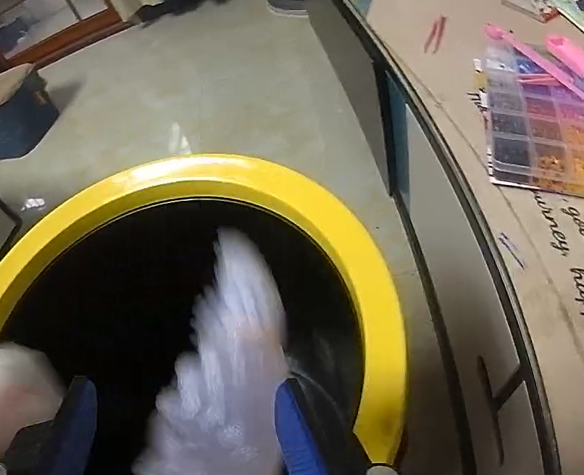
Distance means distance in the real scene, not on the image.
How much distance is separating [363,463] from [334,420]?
0.015 meters

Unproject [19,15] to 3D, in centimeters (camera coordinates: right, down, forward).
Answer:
(-131.5, -121.2, 178.4)

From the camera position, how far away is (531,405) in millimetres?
242

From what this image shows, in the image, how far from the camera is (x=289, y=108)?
1124 millimetres

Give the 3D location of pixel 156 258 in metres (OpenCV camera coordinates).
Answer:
(-0.094, 0.014, 0.297)

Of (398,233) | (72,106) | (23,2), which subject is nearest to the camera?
(398,233)

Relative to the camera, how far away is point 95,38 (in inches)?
71.83

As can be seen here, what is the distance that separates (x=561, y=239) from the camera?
0.890 ft

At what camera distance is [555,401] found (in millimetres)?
213

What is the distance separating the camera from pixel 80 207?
27.2 centimetres

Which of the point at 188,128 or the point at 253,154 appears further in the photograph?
the point at 188,128

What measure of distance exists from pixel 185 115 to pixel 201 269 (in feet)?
3.336

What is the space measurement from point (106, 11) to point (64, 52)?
0.978ft

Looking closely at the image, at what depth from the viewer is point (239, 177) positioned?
0.825 ft

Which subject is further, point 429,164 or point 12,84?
point 12,84

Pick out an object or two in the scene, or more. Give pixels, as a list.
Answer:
- long desk [574, 355]
- white foam net [226, 384]

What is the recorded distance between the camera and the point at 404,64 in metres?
0.423

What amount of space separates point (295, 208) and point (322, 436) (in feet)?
0.507
